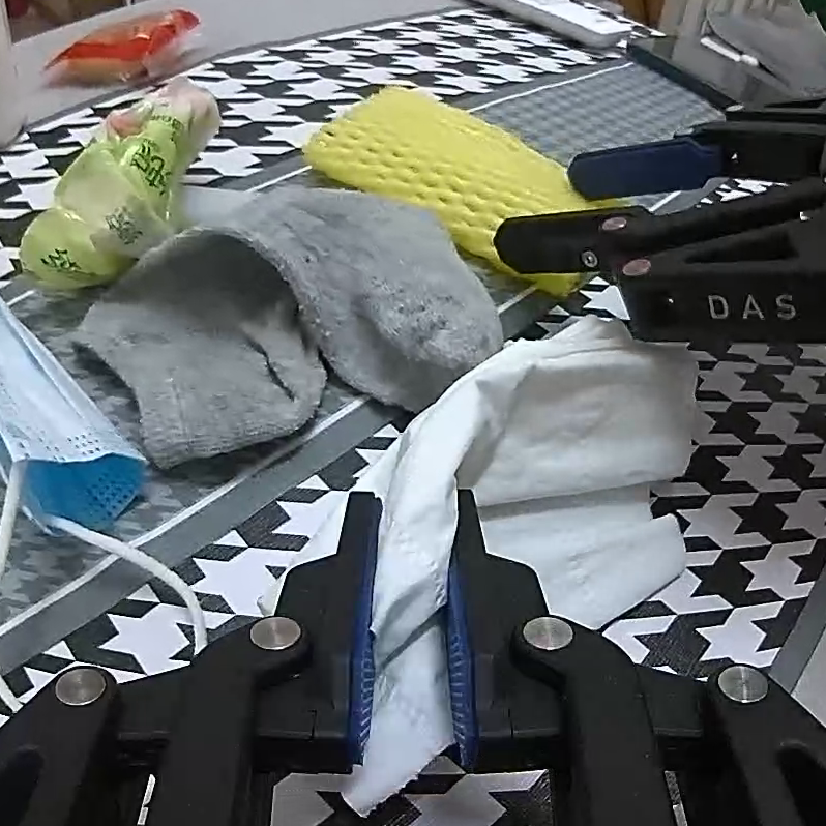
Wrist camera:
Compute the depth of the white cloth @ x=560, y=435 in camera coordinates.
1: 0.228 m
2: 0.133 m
2
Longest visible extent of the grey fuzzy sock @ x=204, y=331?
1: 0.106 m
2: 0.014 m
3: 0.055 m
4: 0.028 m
1
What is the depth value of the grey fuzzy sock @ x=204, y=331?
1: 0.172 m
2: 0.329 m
1
